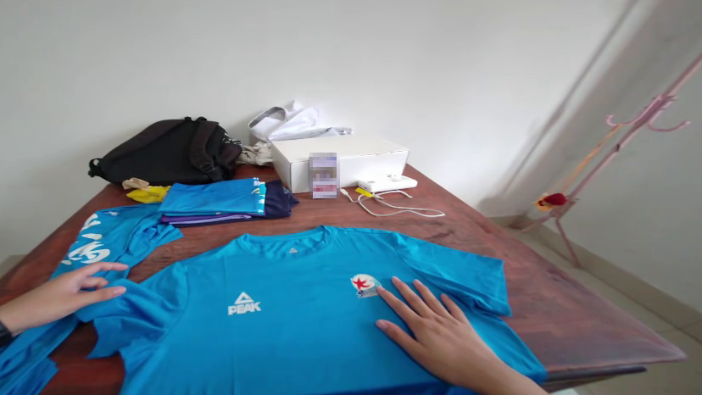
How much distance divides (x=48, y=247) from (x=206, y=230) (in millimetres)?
345

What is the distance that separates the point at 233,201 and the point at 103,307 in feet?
1.099

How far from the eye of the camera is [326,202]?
68.9 cm

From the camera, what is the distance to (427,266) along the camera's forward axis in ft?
1.689

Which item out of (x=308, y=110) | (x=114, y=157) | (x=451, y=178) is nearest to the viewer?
(x=114, y=157)

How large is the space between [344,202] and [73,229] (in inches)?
26.31

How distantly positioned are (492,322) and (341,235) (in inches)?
10.97

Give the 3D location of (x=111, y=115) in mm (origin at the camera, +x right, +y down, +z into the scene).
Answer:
(-948, -439, 838)

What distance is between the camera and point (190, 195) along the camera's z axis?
0.546 metres

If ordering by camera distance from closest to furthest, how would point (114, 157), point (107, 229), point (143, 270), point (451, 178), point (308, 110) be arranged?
point (143, 270) < point (107, 229) < point (114, 157) < point (308, 110) < point (451, 178)

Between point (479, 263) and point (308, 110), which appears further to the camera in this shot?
point (308, 110)

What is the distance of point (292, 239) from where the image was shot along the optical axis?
53.3 cm

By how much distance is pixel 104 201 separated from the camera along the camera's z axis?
1.942 ft

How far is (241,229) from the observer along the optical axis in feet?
1.780

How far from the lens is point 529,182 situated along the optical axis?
1649 mm

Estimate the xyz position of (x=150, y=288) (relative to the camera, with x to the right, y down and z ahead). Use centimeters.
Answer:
(-33.1, 20.3, 36.9)

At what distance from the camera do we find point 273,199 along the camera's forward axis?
646mm

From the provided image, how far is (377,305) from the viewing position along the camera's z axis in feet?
1.403

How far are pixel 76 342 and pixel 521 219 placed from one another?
2220 mm

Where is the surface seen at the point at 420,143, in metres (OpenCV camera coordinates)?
(0.294, -0.327, 1.313)

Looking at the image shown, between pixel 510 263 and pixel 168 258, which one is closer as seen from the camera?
pixel 168 258

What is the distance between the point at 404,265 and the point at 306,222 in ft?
0.743

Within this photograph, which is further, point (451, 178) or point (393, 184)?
point (451, 178)
